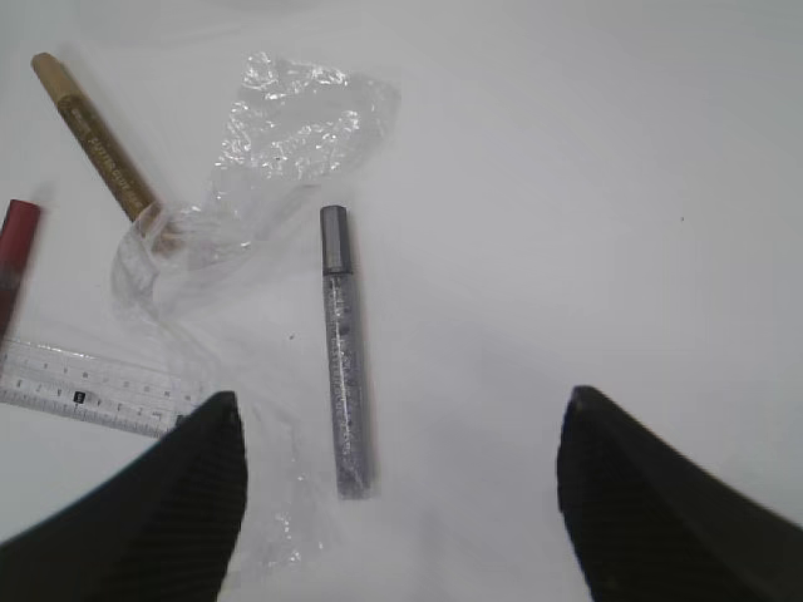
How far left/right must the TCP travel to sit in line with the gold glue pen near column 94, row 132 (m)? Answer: 0.146m to the left or so.
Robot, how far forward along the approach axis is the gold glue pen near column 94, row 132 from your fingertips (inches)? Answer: I'd say 8.4in.
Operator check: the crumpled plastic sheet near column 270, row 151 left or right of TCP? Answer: Looks like left.
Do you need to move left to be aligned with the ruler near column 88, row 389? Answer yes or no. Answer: Yes
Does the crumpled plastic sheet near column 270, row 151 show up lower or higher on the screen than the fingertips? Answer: In the photo, the crumpled plastic sheet near column 270, row 151 appears higher than the fingertips.
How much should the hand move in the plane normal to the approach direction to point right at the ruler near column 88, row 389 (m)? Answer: It's 0.142m to the left and 0.095m down in the gripper's frame.
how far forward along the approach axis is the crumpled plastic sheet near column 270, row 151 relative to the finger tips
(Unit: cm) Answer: Approximately 20.4cm.
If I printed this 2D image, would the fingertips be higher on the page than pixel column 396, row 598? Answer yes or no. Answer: Yes.
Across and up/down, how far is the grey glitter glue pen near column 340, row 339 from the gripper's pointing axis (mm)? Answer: You'd move 23mm to the left and 63mm down.
